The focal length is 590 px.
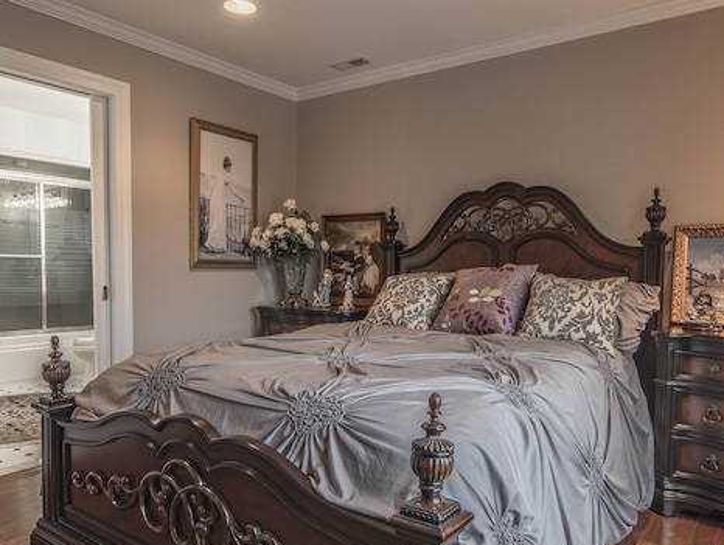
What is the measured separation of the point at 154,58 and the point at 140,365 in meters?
2.44

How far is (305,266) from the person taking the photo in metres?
4.40

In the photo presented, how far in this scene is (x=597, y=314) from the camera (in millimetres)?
2774

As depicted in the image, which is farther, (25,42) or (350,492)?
(25,42)

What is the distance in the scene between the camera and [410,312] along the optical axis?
10.8ft

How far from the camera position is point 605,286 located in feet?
9.52

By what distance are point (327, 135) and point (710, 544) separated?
3594 millimetres

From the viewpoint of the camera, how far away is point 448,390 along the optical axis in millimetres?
1658

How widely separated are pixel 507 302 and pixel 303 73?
239 cm

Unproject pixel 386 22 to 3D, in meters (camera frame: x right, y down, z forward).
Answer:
(0.14, -1.44, 3.45)

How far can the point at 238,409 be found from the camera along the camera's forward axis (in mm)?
1746

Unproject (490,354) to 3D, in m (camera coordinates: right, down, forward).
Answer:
(0.50, 0.33, 2.29)

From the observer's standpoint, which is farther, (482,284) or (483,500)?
(482,284)

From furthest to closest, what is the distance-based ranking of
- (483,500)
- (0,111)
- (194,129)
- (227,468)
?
(0,111) > (194,129) > (227,468) > (483,500)

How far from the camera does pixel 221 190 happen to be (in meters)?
4.23

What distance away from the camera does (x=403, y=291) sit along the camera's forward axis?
11.4 feet

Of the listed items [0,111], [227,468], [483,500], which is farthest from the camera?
[0,111]

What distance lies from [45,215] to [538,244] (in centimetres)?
494

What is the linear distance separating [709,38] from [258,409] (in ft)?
9.80

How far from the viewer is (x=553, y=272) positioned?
135 inches

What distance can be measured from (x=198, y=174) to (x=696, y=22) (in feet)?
10.2

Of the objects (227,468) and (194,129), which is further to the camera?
(194,129)

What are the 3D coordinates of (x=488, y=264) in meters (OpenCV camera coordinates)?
(0.79, -0.05, 3.66)
